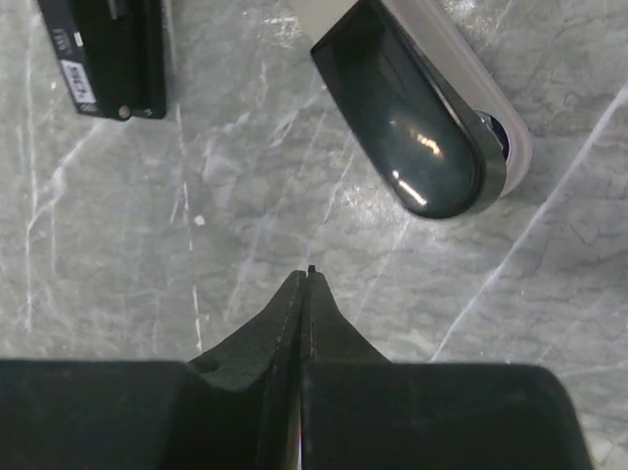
Could you figure out which of point (167, 199) and point (479, 87) is farther away?
Point (167, 199)

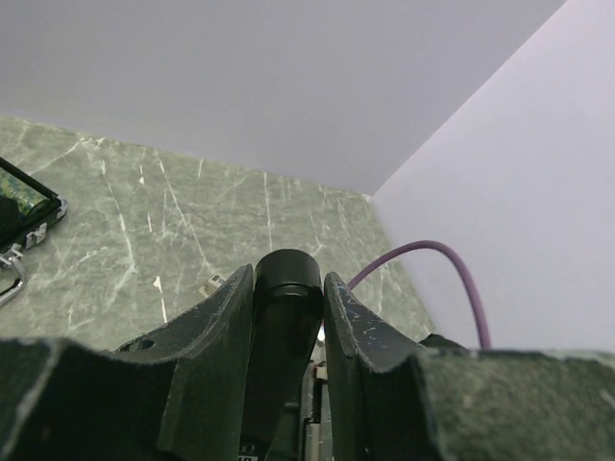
Could you figure out which of point (86, 247) and point (500, 60) is farther away?
Point (500, 60)

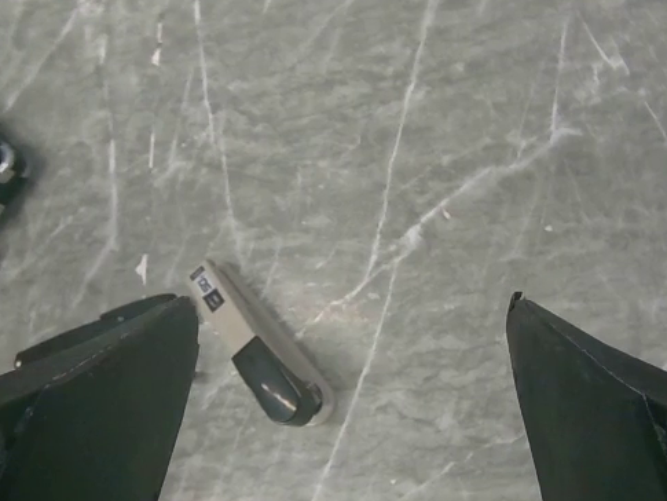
Could you figure out which of point (241, 238) and point (90, 2) is farther away?
Point (90, 2)

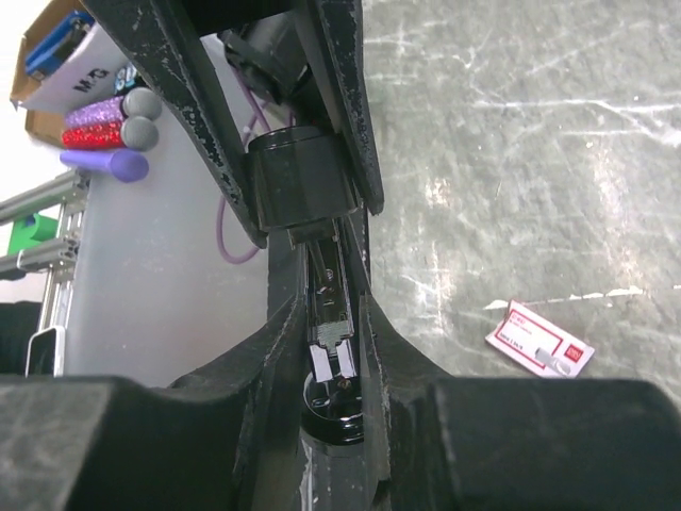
Could you figure out which of point (498, 122) and point (624, 249) is farther away?
Point (498, 122)

